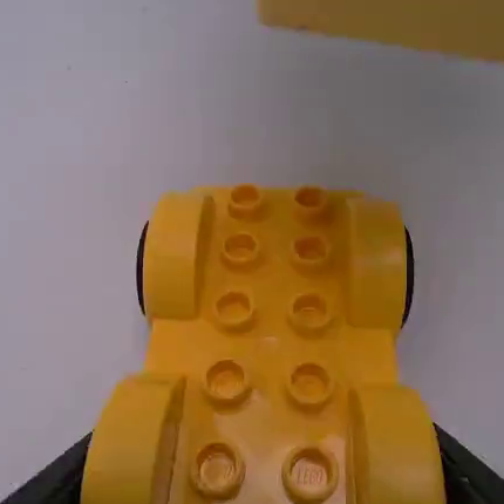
1. Would you say the paler yellow block located at <266, 437> is less than 3 centimetres from the gripper's fingertips?
Yes.
